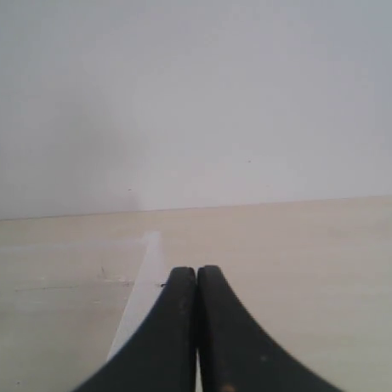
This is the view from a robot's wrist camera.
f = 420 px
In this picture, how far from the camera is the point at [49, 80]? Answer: 63.4 cm
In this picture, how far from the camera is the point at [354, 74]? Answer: 62.8 cm
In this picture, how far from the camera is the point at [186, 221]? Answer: 68.1 cm
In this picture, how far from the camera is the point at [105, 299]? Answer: 50.2 cm
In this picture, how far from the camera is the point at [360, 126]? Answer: 66.5 cm
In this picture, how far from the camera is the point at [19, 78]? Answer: 63.3 cm
